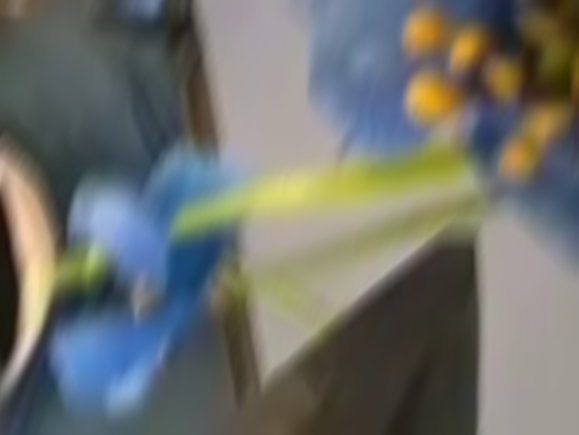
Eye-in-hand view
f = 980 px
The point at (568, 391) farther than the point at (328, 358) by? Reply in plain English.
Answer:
The point at (568, 391) sits 27.5 cm further back.
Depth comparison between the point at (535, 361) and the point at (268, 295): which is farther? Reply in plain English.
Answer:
The farther one is the point at (268, 295).
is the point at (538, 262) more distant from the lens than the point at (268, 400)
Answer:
Yes.
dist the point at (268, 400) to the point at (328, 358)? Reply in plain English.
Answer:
0.8 cm or so.
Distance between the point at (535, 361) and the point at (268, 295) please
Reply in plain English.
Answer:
approx 14.1 cm
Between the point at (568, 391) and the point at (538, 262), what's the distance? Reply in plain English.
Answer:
Around 5.0 cm.
